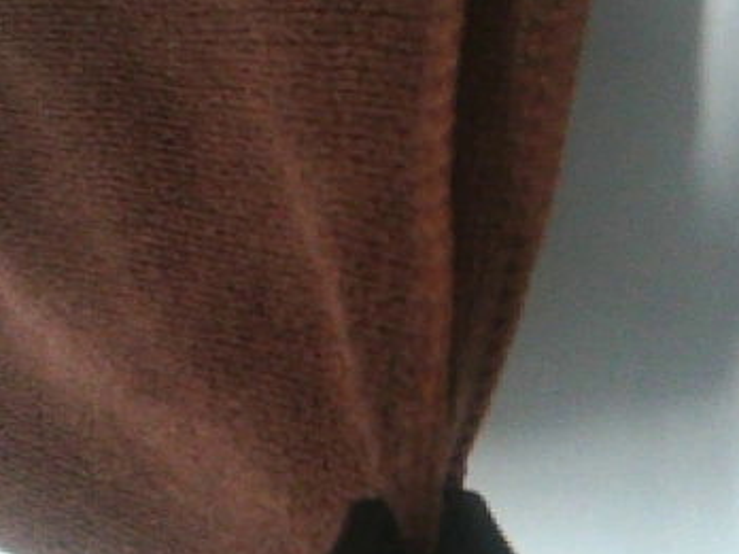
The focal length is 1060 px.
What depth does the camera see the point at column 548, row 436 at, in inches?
6 in
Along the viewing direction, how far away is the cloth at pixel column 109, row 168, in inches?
6 in
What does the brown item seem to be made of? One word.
Fabric
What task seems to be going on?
The gripper seems to be holding or picking up a piece of brown cloth.
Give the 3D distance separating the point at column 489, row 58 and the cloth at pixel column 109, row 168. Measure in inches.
3 in
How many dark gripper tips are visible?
Two
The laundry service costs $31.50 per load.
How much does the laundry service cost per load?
The laundry service costs $31.50 per load.
